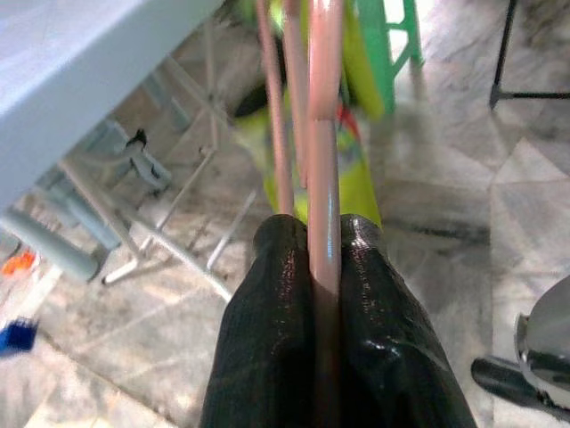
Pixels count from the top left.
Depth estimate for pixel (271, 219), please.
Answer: About 8.5 cm.
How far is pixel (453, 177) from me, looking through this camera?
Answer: 102.4 cm or so.
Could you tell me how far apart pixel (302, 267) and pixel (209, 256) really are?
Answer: About 104.2 cm apart.
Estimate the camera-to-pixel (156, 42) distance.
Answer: Pixel (156, 42) sits about 29.2 cm away.
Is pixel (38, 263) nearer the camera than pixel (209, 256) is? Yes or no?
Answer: No
